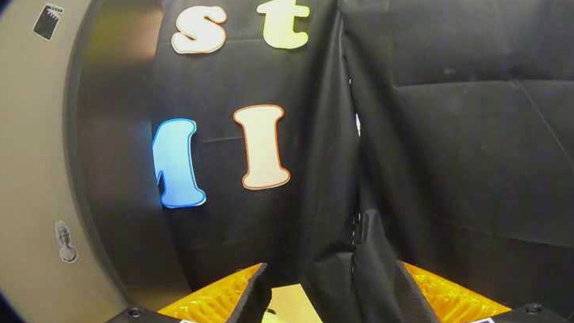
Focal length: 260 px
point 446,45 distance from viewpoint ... 46 centimeters
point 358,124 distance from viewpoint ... 83 centimeters
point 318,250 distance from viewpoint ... 89 centimeters
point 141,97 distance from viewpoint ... 42 centimeters
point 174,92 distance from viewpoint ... 72 centimeters
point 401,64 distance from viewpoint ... 60 centimeters
